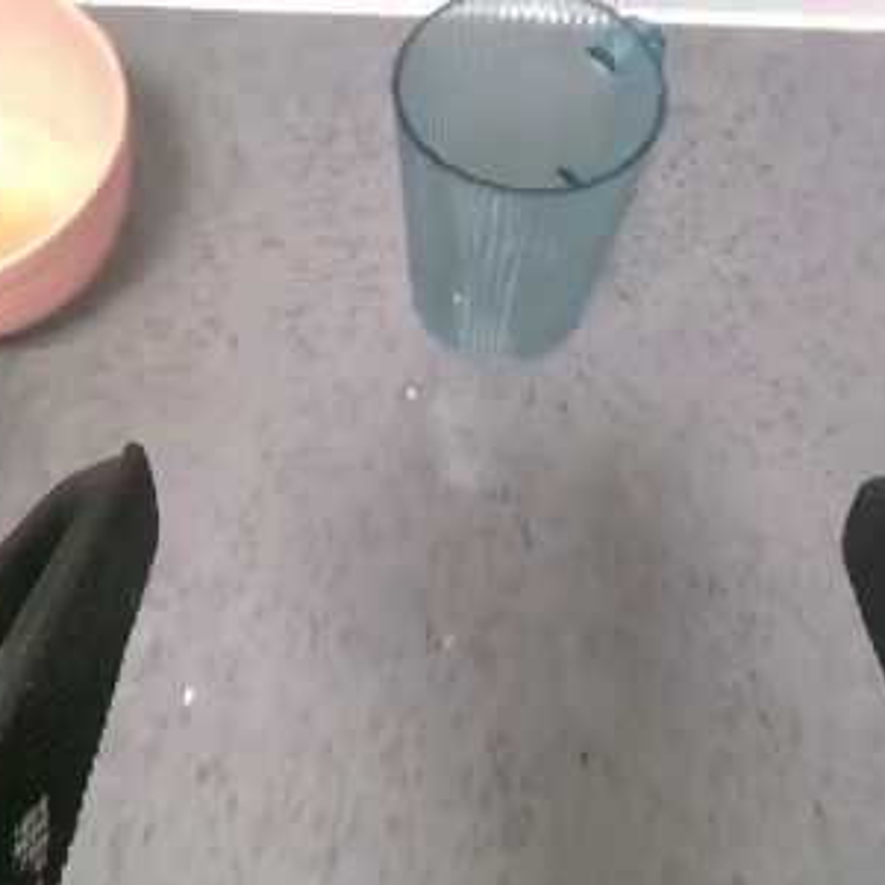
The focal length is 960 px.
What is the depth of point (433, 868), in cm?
31.1
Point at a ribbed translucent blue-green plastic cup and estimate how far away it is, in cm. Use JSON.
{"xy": [527, 74], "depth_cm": 32.2}
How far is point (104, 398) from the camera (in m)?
0.372
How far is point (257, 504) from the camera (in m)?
0.357
